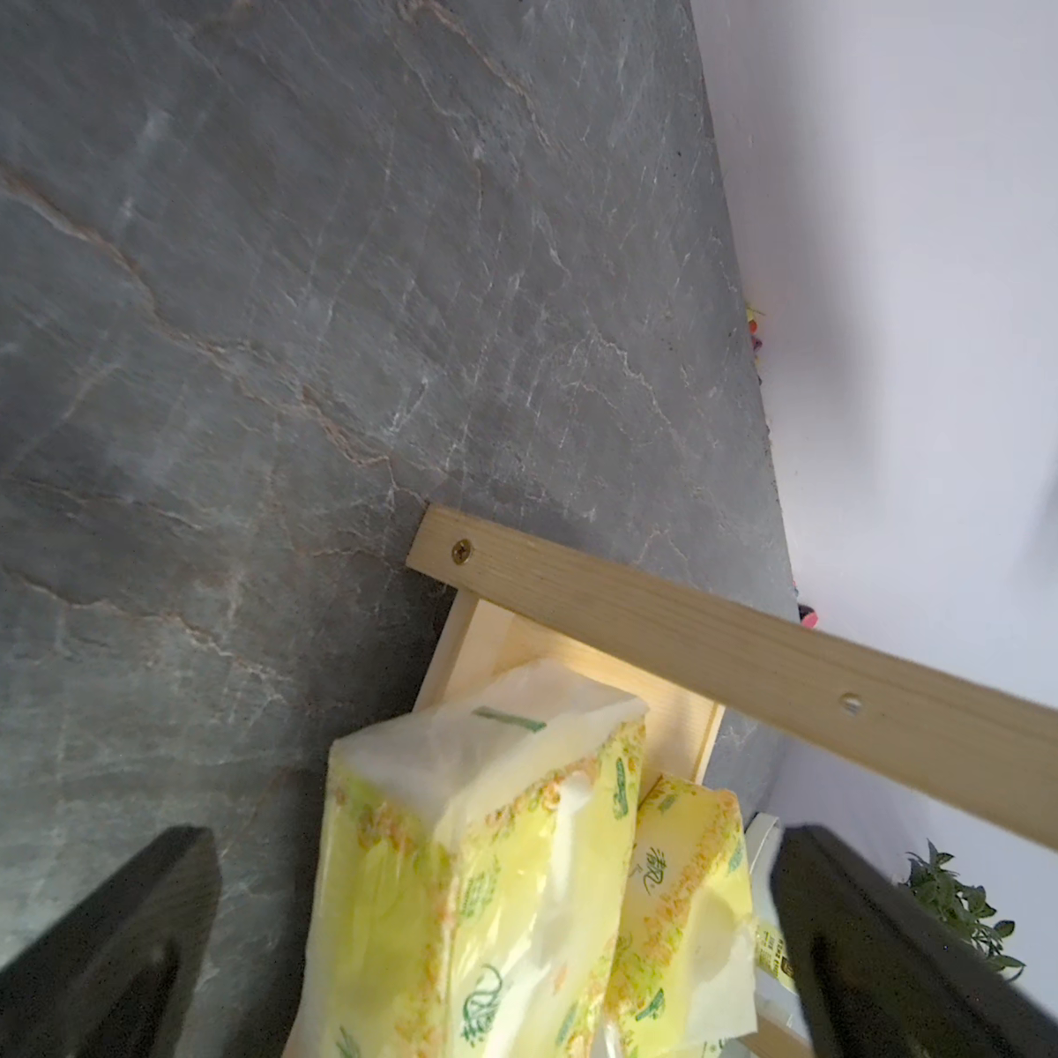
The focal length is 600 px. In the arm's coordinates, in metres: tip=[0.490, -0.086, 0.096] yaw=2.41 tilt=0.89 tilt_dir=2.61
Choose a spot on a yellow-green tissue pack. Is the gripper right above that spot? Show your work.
Yellow-green tissue pack: pixel (480, 799)
Spot straight below the gripper: (236, 682)
Offset right in the picture ≈ 0.022 m
Offset up in the picture ≈ -0.015 m
Picture right, in the arm's axes = (cos(yaw), sin(yaw)) = (cos(2.41), sin(2.41)) = (-0.744, 0.668)
Picture up, in the arm's axes = (-sin(yaw), cos(yaw)) = (-0.668, -0.744)
Move = offset right × picture right + offset up × picture up = 0.022 × (-0.744, 0.668) + (-0.015) × (-0.668, -0.744) = (-0.006, 0.026) m
Target = tip + move = (0.490, -0.086) + (-0.006, 0.026) = (0.484, -0.060) m
Distance to move = √((-0.006)² + 0.026²) = 0.027 m
Lined up (within 0.02 m)? 0.027 ≥ 0.02, so no
